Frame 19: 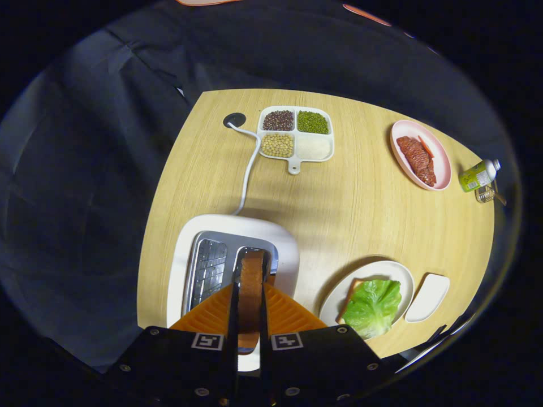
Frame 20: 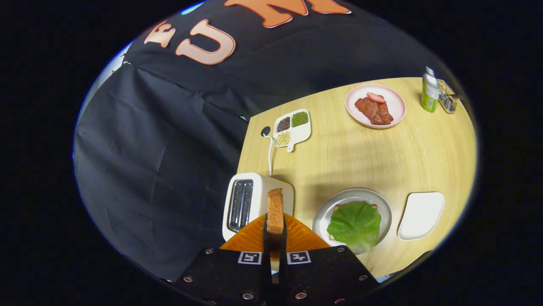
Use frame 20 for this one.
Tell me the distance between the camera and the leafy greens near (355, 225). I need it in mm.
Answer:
236 mm
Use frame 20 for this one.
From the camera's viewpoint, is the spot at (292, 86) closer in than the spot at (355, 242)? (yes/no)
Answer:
no
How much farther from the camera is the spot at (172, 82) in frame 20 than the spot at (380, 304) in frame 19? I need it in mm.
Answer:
332 mm
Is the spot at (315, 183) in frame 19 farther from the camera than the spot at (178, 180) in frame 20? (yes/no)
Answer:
no
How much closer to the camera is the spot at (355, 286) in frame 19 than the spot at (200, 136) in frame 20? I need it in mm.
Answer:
591 mm
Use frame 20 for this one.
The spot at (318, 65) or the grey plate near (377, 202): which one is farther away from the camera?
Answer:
the spot at (318, 65)
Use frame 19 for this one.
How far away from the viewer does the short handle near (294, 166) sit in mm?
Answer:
333 mm
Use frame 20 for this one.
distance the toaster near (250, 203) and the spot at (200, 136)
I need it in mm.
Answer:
803 mm
